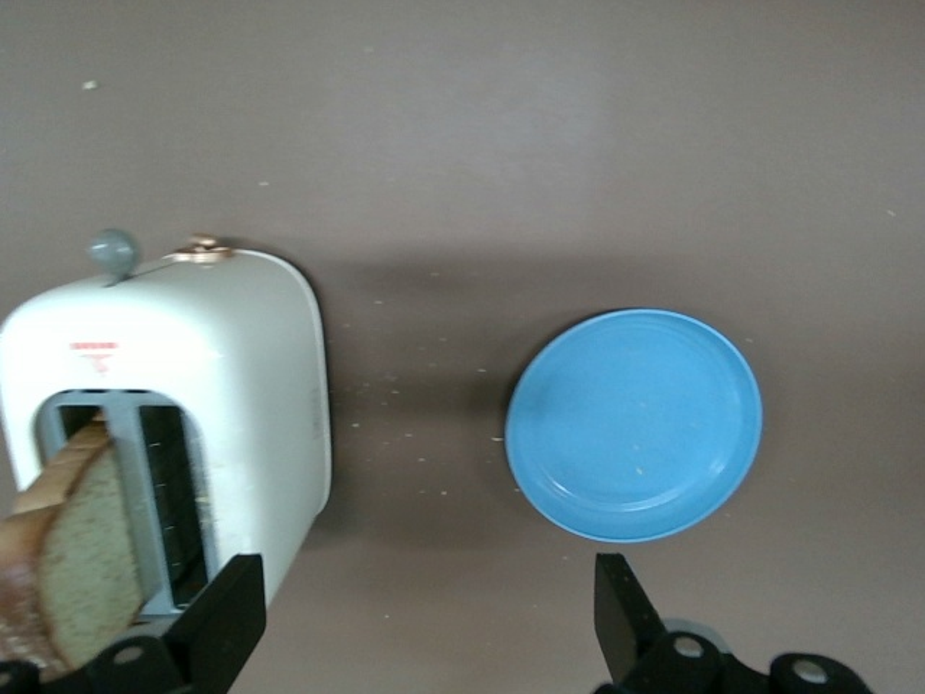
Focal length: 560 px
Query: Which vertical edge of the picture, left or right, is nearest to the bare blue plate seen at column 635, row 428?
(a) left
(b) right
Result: b
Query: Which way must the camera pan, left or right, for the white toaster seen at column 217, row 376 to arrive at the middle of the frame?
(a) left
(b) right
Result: a
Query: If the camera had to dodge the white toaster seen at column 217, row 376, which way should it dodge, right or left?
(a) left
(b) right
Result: b
